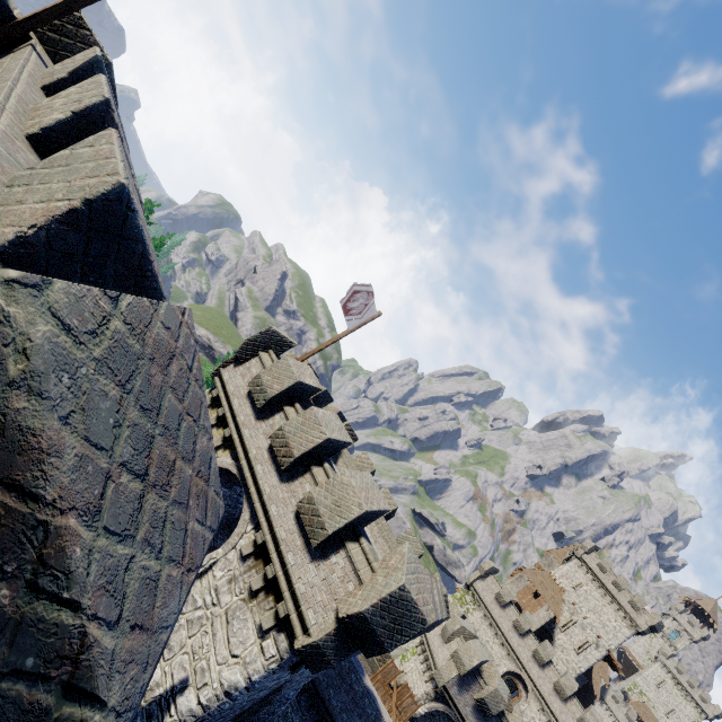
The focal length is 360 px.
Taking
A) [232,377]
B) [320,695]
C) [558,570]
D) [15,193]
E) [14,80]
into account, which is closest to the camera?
[15,193]

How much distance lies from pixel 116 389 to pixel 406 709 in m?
33.7

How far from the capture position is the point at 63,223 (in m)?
2.44

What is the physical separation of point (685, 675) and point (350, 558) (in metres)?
113

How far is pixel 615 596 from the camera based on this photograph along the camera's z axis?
4959 cm

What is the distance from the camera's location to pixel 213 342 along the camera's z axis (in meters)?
77.6

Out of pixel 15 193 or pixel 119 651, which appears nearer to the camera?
pixel 119 651

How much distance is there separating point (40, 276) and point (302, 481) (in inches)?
435

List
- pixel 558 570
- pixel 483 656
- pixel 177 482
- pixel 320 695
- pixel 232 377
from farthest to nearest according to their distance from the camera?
1. pixel 558 570
2. pixel 483 656
3. pixel 320 695
4. pixel 232 377
5. pixel 177 482

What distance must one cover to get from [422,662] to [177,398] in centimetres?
3559

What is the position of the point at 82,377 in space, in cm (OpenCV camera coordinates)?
(-80, 5, 104)

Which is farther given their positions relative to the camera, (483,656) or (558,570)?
(558,570)

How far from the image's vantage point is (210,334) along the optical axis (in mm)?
77938

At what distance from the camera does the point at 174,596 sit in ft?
4.68

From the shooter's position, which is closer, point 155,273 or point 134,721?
point 155,273

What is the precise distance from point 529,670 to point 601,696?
58775 mm

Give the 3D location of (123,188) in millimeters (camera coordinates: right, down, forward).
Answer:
(-1620, -1174, 2463)

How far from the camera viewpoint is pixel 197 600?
34.3ft

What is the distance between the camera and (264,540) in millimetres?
10641

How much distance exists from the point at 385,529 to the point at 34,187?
64.5 feet

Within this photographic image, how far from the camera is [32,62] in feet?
18.8

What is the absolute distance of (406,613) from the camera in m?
8.64

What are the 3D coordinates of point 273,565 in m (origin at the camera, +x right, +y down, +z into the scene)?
(-2.45, 5.73, 10.10)
